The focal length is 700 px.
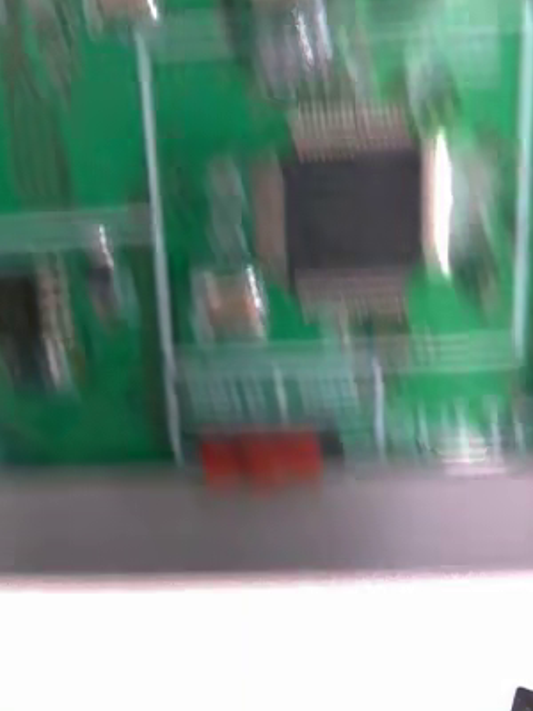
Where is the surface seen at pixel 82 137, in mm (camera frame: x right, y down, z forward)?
(-13, -16, 49)

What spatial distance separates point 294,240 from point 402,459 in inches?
0.74

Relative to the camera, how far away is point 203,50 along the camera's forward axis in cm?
4.7

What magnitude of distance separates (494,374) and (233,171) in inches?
0.95

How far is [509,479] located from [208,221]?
3.0cm

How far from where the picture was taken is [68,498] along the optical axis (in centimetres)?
5.6

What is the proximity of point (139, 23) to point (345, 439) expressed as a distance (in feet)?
0.11

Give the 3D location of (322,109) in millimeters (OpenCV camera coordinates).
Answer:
(4, -17, 48)

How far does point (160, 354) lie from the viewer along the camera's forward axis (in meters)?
0.05

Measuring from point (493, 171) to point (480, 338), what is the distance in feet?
0.04

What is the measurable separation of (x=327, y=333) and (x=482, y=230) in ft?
0.04

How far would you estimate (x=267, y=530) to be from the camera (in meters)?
0.06

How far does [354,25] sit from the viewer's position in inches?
1.86

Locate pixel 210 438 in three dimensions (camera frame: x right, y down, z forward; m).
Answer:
(-0.004, 0.006, 0.054)

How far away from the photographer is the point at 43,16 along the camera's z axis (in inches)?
1.85

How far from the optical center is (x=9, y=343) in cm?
5.3

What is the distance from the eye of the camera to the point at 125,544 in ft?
0.19

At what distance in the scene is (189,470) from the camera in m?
0.06
